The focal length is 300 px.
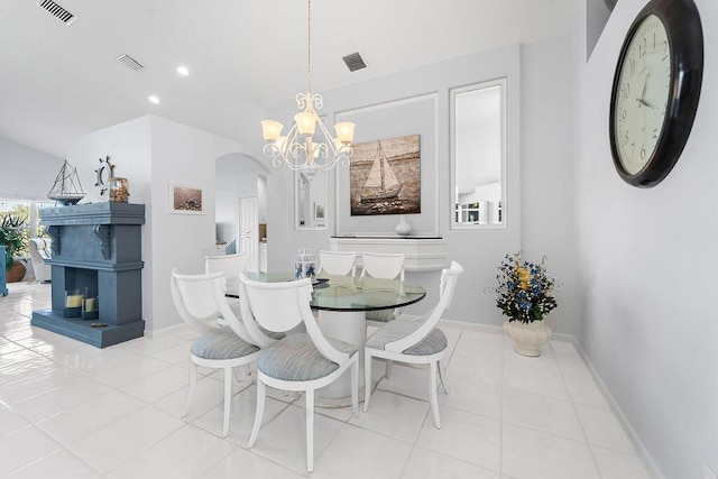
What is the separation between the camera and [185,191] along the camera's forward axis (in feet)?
11.8

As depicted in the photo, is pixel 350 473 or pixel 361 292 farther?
pixel 361 292

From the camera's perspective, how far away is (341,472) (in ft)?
4.73

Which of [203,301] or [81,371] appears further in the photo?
[81,371]

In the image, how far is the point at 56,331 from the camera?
11.3 feet

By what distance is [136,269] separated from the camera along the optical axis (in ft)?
10.9

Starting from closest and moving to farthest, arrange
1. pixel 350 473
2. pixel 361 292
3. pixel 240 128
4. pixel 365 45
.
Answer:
pixel 350 473, pixel 361 292, pixel 365 45, pixel 240 128

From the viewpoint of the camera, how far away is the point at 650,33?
1442 mm

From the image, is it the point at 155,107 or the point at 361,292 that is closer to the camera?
the point at 361,292

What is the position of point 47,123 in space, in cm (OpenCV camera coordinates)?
(-608, -226, 584)

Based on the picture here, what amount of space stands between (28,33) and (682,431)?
22.2ft

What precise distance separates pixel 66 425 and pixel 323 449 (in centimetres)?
158

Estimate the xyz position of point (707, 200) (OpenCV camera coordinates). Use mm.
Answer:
(1258, -142, 1081)

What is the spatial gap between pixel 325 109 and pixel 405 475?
4326 mm

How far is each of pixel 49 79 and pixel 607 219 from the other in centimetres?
717

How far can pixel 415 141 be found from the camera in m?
3.86

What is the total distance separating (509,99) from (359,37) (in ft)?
6.03

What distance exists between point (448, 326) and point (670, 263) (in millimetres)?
2535

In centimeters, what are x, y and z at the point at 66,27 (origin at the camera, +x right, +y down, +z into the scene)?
(-350, -254, 359)

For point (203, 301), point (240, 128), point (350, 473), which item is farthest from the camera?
point (240, 128)

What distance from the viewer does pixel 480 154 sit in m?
3.64

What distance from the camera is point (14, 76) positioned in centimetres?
450

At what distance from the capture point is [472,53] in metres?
3.49
